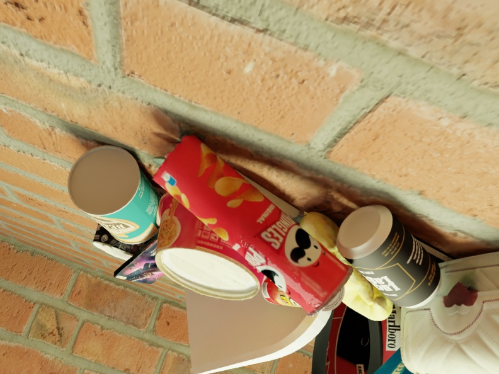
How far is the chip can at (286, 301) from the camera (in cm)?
78.3
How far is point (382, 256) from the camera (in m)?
0.627
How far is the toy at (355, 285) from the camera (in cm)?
75.0
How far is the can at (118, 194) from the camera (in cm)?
83.5
